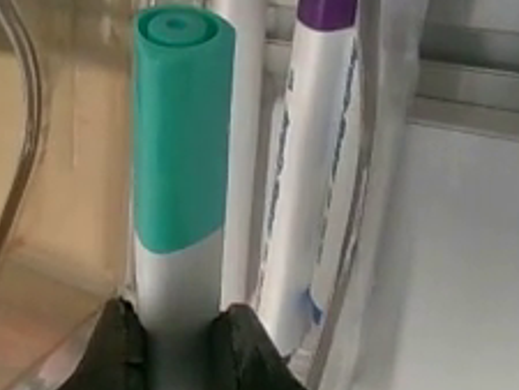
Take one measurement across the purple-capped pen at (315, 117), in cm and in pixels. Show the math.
True size: about 1.3 cm
Opposite edges: (284, 112), (341, 121)
Size in pixels = sqrt((341 - 284)^2 + (121 - 112)^2) = 58 px
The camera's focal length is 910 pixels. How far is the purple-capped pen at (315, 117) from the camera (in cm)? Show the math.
Distance = focal length * true size / size in pixels = 910 * 1.3 / 58 = 20.4 cm
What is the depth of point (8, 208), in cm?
21.0
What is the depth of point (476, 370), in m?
0.222
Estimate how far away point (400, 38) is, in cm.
18.7
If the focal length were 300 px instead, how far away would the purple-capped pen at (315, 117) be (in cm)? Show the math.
Distance = focal length * true size / size in pixels = 300 * 1.3 / 58 = 6.7 cm
